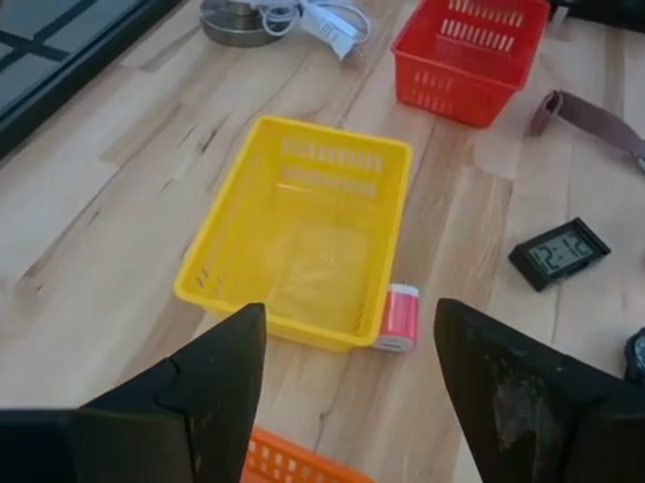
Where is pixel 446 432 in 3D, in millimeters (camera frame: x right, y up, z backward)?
(72, -112, -253)

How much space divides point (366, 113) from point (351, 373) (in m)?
0.245

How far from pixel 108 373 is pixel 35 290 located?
8.5 cm

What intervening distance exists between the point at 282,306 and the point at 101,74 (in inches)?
12.20

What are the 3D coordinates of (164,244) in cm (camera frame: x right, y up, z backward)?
(-11.6, -0.2, -31.6)

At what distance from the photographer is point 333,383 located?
267mm

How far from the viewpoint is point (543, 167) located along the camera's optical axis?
1.240 ft

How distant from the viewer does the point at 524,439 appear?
7.0 cm

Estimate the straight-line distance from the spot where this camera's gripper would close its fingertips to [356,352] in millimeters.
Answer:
177

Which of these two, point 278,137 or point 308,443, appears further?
point 278,137

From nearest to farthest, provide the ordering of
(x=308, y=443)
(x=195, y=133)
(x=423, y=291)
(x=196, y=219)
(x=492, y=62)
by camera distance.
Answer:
(x=308, y=443), (x=423, y=291), (x=196, y=219), (x=195, y=133), (x=492, y=62)

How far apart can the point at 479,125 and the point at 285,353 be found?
272 mm

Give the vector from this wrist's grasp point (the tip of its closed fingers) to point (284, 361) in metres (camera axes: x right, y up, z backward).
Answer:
(-0.033, -0.055, -0.163)

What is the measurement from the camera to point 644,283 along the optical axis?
317mm

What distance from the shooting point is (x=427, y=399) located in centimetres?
26.4

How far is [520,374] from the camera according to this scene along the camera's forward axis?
71mm

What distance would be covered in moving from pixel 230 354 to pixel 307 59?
0.429 metres

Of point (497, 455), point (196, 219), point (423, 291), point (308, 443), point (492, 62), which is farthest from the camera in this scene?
point (492, 62)

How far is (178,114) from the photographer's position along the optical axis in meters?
0.395

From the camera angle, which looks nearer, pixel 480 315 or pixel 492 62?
pixel 480 315

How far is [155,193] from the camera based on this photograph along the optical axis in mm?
342

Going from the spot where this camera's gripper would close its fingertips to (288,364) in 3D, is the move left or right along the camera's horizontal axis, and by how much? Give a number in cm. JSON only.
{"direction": "left", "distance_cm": 3.0}

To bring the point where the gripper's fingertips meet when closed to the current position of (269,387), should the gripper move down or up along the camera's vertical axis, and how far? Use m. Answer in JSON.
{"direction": "down", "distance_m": 0.068}

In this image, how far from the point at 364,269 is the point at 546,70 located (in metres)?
0.320

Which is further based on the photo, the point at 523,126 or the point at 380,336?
the point at 523,126

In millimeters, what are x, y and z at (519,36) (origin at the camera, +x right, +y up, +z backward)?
(201, 209, -446)

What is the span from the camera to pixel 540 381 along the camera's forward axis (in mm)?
66
